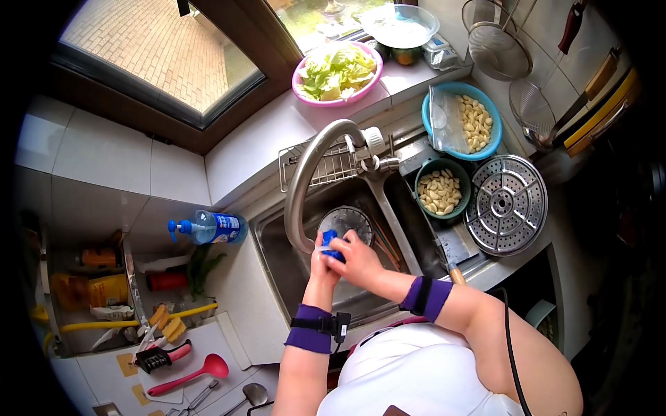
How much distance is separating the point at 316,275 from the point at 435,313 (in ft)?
0.856

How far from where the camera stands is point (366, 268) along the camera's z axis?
0.404 metres

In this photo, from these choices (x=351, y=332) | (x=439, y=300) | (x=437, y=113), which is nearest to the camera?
(x=439, y=300)

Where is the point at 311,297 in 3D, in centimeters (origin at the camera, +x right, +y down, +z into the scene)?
(-5.9, 18.3, 42.8)

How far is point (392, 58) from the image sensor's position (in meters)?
0.449

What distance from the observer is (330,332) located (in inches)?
15.43

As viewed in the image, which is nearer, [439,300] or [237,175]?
[439,300]

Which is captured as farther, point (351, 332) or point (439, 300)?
point (351, 332)

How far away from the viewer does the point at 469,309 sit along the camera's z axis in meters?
0.281

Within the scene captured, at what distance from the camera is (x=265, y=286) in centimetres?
61.9

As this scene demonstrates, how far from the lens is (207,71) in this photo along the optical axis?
48.57 inches

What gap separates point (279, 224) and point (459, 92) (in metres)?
0.729

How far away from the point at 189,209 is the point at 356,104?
0.744 m

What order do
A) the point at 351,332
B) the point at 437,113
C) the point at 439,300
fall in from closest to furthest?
the point at 439,300
the point at 437,113
the point at 351,332

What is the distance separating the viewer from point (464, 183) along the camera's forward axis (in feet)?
1.783

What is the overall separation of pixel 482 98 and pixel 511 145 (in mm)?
154

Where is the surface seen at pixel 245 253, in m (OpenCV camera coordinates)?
(-0.308, 0.139, 0.646)

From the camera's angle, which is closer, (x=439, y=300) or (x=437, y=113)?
(x=439, y=300)

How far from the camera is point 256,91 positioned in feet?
1.654

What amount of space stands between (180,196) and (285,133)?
38.5 centimetres

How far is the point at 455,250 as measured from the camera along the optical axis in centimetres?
51.1

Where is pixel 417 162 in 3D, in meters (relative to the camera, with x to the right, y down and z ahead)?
(0.218, -0.137, 0.555)

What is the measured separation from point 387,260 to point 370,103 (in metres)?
0.518
